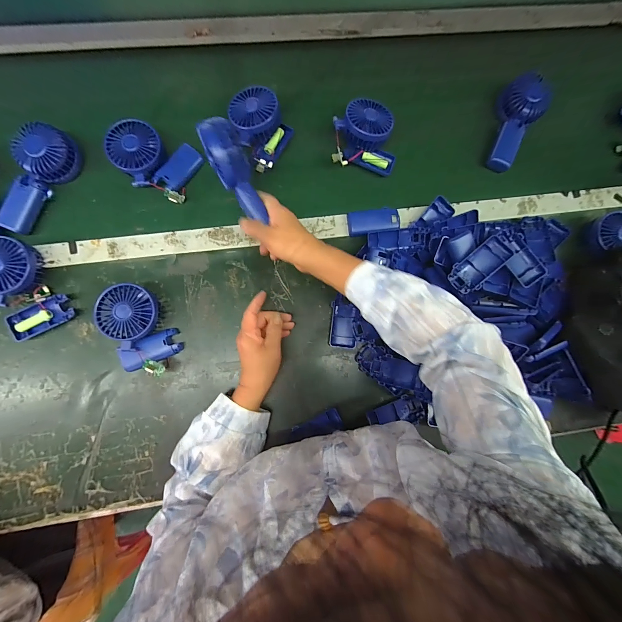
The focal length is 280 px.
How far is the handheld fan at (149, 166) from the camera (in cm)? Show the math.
Edge pixels: (104, 136), (191, 179)
Actual span ≈ 16.6 cm
Apparent span = √((191 - 104)² + (179 - 136)²) = 97 px
Depth = focal length × actual span / apparent span = 280 × 16.6 / 97 = 47.9 cm
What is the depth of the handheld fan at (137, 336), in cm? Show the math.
Edge pixels: (110, 286), (159, 362)
Actual span ≈ 14.5 cm
Apparent span = √((159 - 110)² + (362 - 286)²) = 90 px
Depth = focal length × actual span / apparent span = 280 × 14.5 / 90 = 45.1 cm
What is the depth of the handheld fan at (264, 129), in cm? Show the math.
Edge pixels: (236, 93), (274, 165)
Actual span ≈ 14.5 cm
Apparent span = √((274 - 236)² + (165 - 93)²) = 81 px
Depth = focal length × actual span / apparent span = 280 × 14.5 / 81 = 50.1 cm
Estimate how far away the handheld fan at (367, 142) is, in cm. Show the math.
Edge pixels: (365, 98), (365, 169)
Actual span ≈ 13.2 cm
Apparent span = 169 - 98 = 71 px
Depth = focal length × actual span / apparent span = 280 × 13.2 / 71 = 52.1 cm
